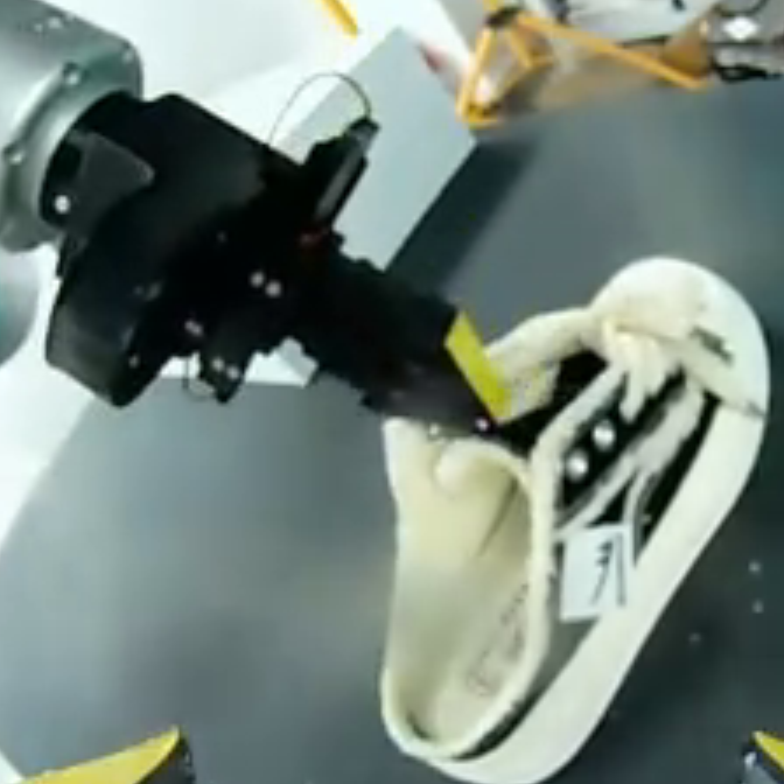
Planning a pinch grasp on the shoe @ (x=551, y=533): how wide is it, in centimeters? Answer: Approximately 12.0 cm
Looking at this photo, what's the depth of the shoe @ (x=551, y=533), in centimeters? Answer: Approximately 26.0 cm
